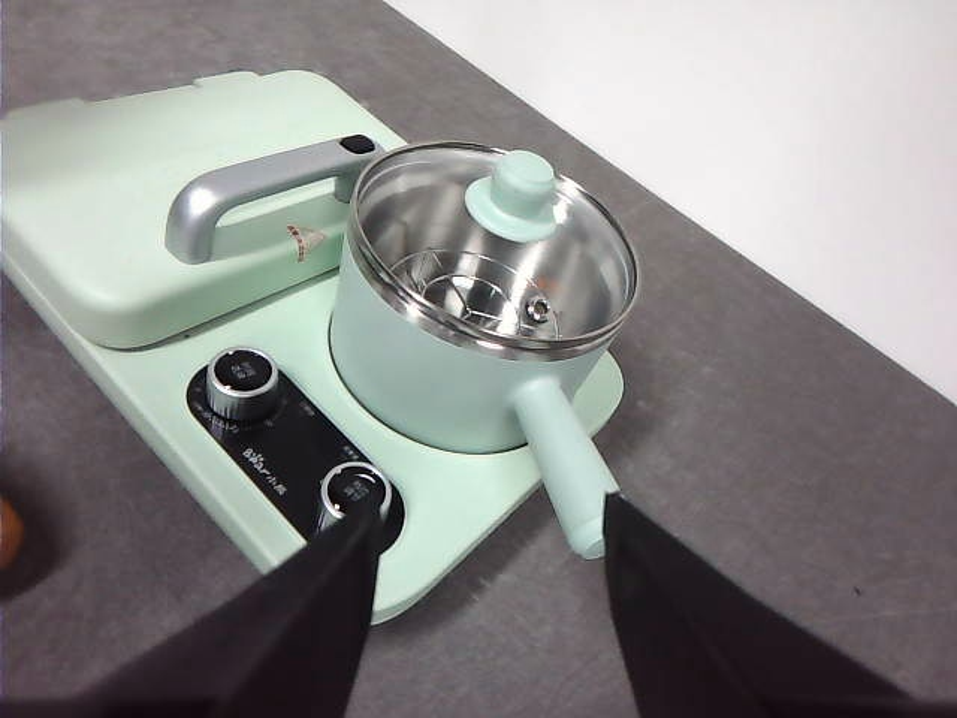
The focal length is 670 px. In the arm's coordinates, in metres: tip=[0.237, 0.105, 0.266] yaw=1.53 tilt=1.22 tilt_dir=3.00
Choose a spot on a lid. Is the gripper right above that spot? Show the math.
Lid: pixel (554, 280)
Where the gripper would land: below the image
Gap right in the image: about 0.069 m
Gap up in the image: about 0.251 m
Image right, in the arm's axes = (cos(yaw), sin(yaw)) = (cos(1.53), sin(1.53)) = (0.041, 0.999)
Image up, in the arm's axes = (-sin(yaw), cos(yaw)) = (-0.999, 0.041)
Move = gap right * image right + gap up * image up = 0.069 * (0.041, 0.999) + 0.251 * (-0.999, 0.041) = (-0.248, 0.079) m
Goal = tip + move = (0.237, 0.105) + (-0.248, 0.079) = (-0.011, 0.184) m
Distance to move = sqrt((-0.248)^2 + 0.079^2) = 0.260 m
Lined up (within 0.02 m)? 0.260 >= 0.02, so no
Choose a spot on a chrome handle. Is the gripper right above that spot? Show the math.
Chrome handle: pixel (234, 186)
Where the gripper would land: below the image
Gap right in the image: about -0.111 m
Gap up in the image: about 0.241 m
Image right, in the arm's axes = (cos(yaw), sin(yaw)) = (cos(1.53), sin(1.53)) = (0.041, 0.999)
Image up, in the arm's axes = (-sin(yaw), cos(yaw)) = (-0.999, 0.041)
Move = gap right * image right + gap up * image up = -0.111 * (0.041, 0.999) + 0.241 * (-0.999, 0.041) = (-0.245, -0.101) m
Goal = tip + move = (0.237, 0.105) + (-0.245, -0.101) = (-0.008, 0.004) m
Distance to move = sqrt((-0.245)^2 + (-0.101)^2) = 0.265 m
Lined up (within 0.02 m)? 0.265 >= 0.02, so no
